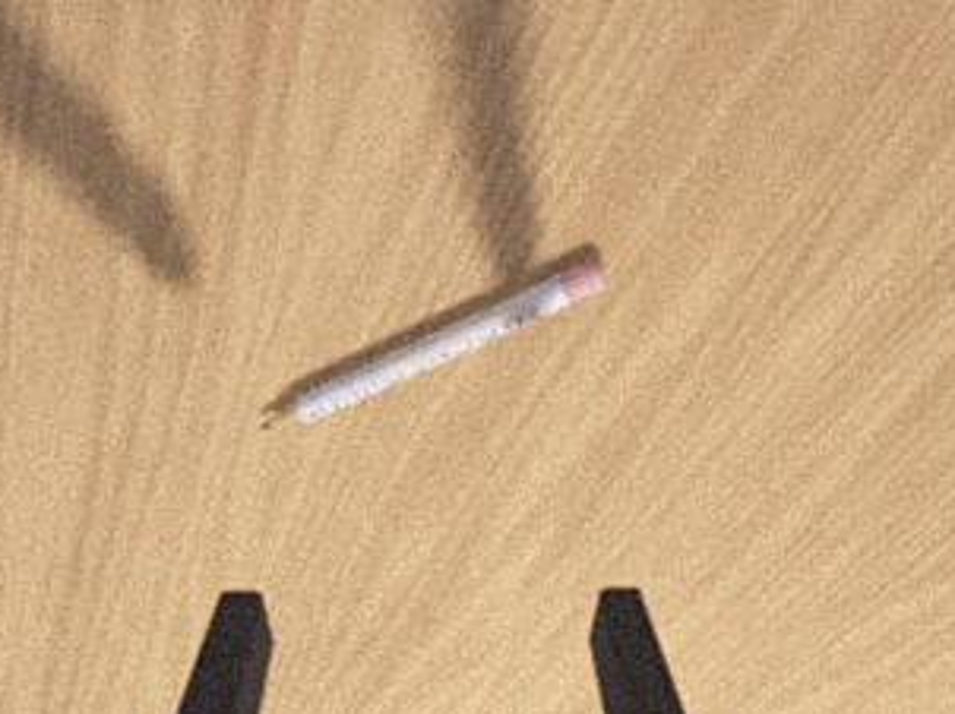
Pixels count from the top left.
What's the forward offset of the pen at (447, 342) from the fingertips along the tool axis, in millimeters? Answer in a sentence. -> In the pointing direction, the distance still to close between the jaws and the pen at (447, 342) is 68 mm.
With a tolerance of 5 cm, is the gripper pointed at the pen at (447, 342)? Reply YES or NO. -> YES
